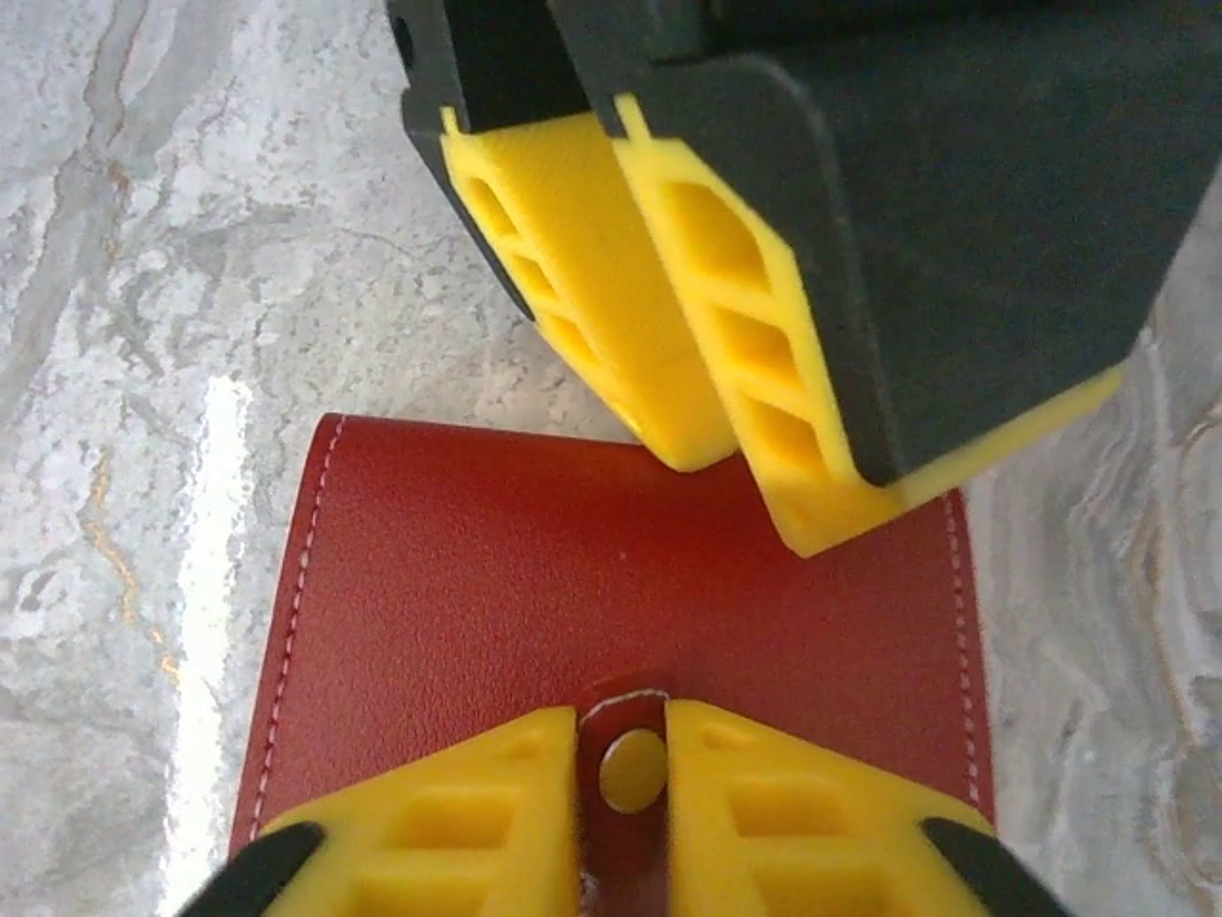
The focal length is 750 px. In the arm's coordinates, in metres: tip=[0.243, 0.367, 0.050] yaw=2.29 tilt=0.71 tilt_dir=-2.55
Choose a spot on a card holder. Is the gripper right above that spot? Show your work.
Card holder: pixel (476, 593)
Where the gripper would land: (622, 741)
Error right in the image ≈ -0.020 m
Error up in the image ≈ 0.020 m
Image right, in the arm's axes = (cos(yaw), sin(yaw)) = (cos(2.29), sin(2.29)) = (-0.659, 0.752)
Image up, in the arm's axes = (-sin(yaw), cos(yaw)) = (-0.752, -0.659)
Move = error right * image right + error up * image up = -0.020 * (-0.659, 0.752) + 0.020 * (-0.752, -0.659) = (-0.002, -0.028) m
Target = tip + move = (0.243, 0.367) + (-0.002, -0.028) = (0.241, 0.339) m
Length of the move = sqrt((-0.002)^2 + (-0.028)^2) = 0.028 m
Lined up (within 0.02 m)? 0.028 >= 0.02, so no
